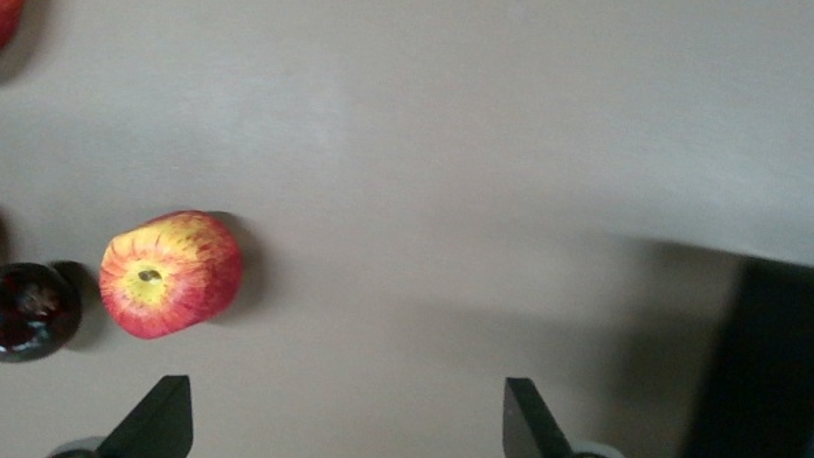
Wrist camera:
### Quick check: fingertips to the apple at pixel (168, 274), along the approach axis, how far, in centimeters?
12 cm

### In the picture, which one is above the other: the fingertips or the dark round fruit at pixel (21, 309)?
The dark round fruit at pixel (21, 309)

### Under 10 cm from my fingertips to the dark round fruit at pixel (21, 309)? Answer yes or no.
No

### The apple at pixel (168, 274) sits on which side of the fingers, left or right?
Left

